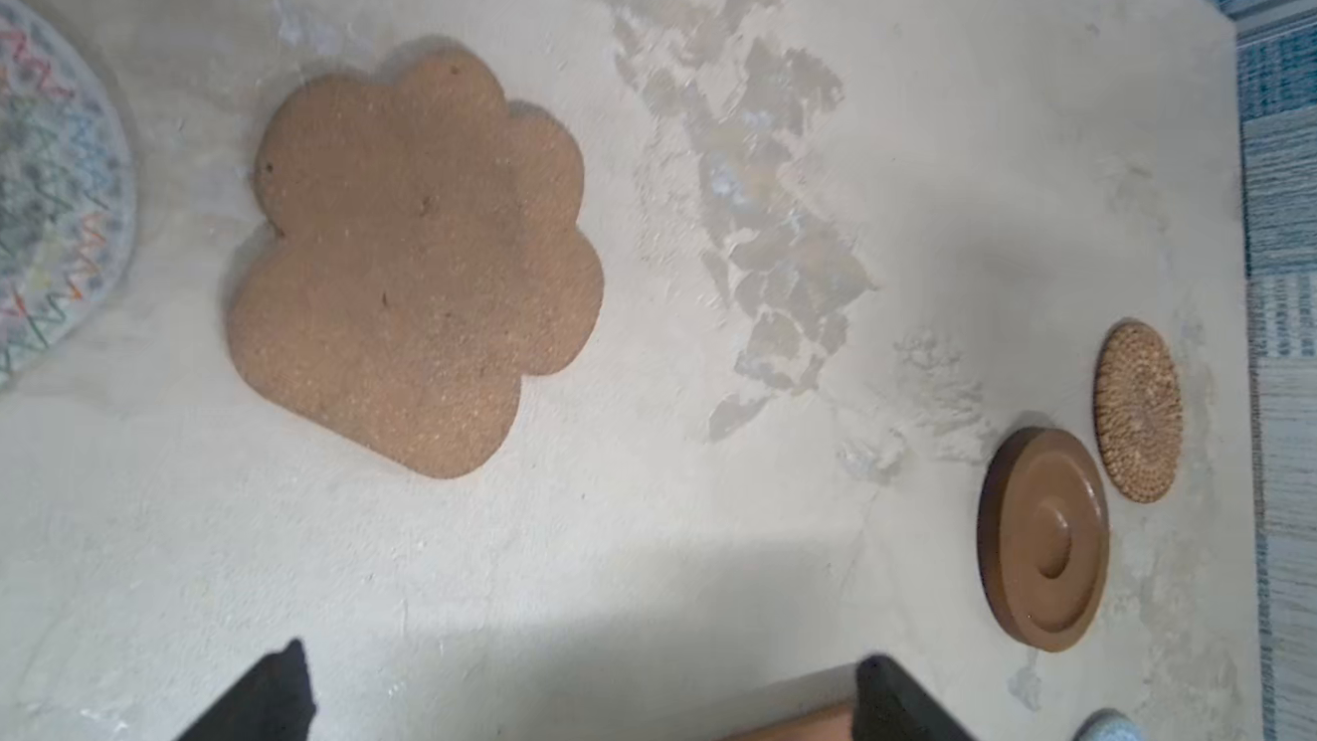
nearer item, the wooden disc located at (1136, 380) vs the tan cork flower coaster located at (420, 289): tan cork flower coaster
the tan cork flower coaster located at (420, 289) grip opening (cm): 11
